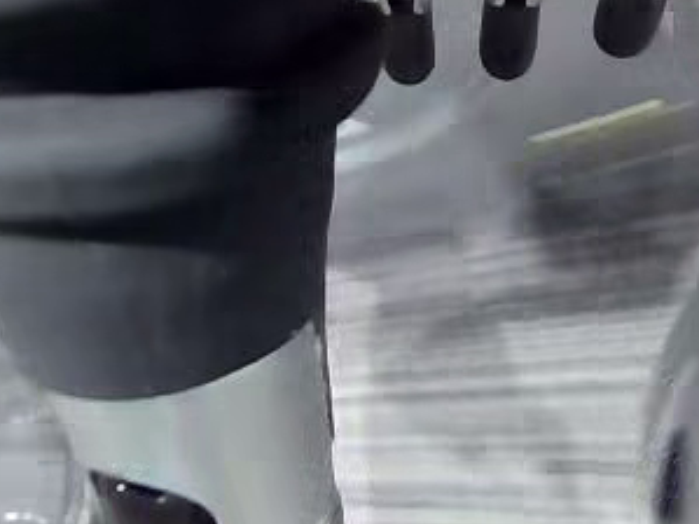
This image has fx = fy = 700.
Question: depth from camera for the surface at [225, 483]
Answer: 7.5 cm

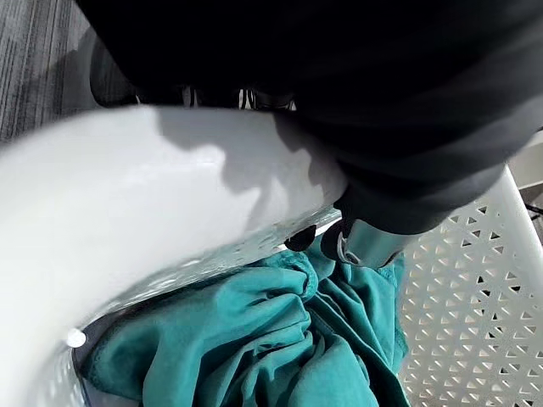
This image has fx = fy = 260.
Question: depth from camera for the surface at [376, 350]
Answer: 15.0 cm

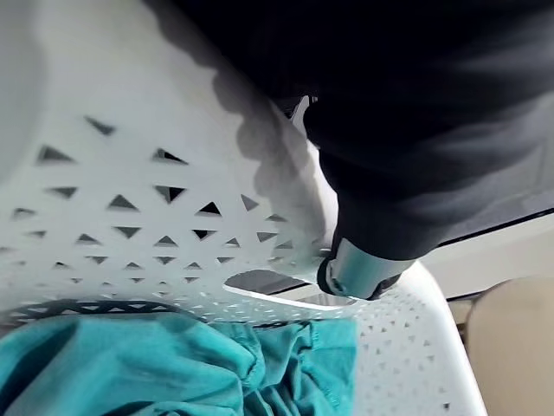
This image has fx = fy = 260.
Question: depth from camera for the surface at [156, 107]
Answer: 6.0 cm

